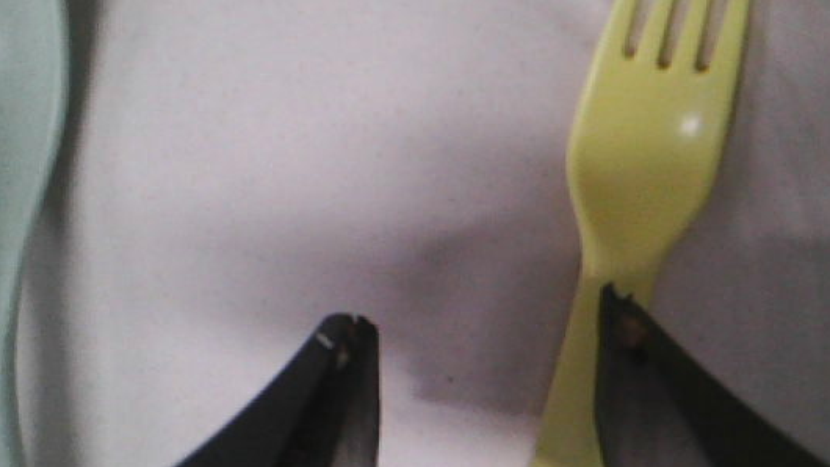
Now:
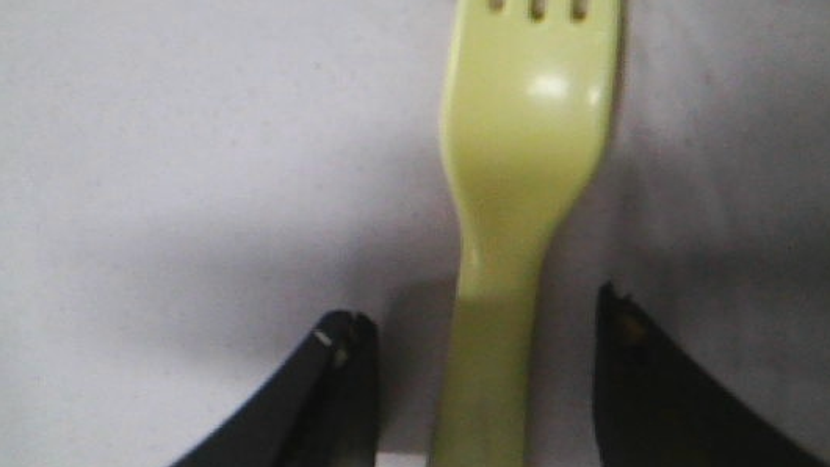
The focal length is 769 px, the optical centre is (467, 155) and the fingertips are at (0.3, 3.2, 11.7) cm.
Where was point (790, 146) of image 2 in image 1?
out of view
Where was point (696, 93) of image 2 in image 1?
[798, 139]
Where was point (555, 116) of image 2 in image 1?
[674, 149]
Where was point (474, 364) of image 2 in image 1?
[585, 358]
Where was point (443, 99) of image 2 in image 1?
[573, 128]
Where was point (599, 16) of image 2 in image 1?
[719, 69]
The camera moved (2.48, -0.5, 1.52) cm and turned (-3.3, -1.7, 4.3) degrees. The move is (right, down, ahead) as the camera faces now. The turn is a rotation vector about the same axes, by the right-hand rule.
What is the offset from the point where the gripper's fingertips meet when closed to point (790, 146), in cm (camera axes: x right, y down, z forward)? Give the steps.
Same point in image 1: out of view, so can't triangulate
Depth ≈ 10.4 cm
Right of the camera = (x - centre x) · depth / focal length = (790 - 467) · 10.4 / 769 = 4.4 cm
Down from the camera = (y - centre y) · depth / focal length = (146 - 155) · 10.4 / 769 = -0.1 cm
From the fingertips = (right, down, depth) - fingertips = (4.4, -0.1, 10.4) - (0.3, 3.2, 11.7) = (4.1, -3.3, -1.3) cm
Between the fingers? no
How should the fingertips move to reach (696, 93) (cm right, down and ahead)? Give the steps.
Same point in image 1: (798, 139)
Lens distortion: small
Corrected for the turn = (798, 139) rotated by (3.3, 1.7, -4.3) degrees = (823, 68)
Shift in x = 823 - 696 = 127 px
Pixels from centre = 823 - 467 = 356 px
Depth = (focal length · move right - pixels from centre · move ahead) / shift = (769 · 2.48 - 356 · 1.52) / 127 = (1907.12 - 541.12) / 127 = 1366 / 127 = 10.8 cm
Right of the camera = (x - centre x) · depth / focal length = (696 - 467) · 10.8 / 769 = 3.2 cm
Down from the camera = (y - centre y) · depth / focal length = (93 - 155) · 10.8 / 769 = -0.9 cm
From the fingertips = (right, down, depth) - fingertips = (3.2, -0.9, 10.8) - (0.3, 3.2, 11.7) = (2.9, -4.1, -0.9) cm
Between the fingers? no
